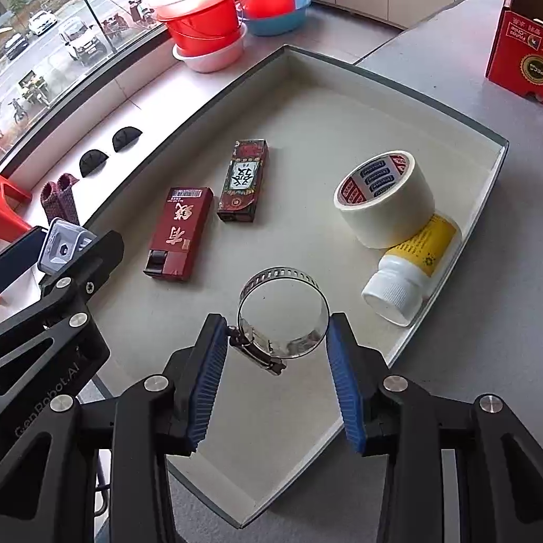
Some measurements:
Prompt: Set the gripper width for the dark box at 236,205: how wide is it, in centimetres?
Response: Around 2.6 centimetres, I'd say.

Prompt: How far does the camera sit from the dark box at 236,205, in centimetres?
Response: Depth: 21.1 centimetres.

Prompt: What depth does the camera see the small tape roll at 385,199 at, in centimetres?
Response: I'd estimate 14.9 centimetres.

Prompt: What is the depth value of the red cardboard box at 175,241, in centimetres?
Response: The camera is 20.7 centimetres from the red cardboard box at 175,241.

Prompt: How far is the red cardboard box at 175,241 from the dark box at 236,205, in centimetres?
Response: They're about 4.7 centimetres apart.

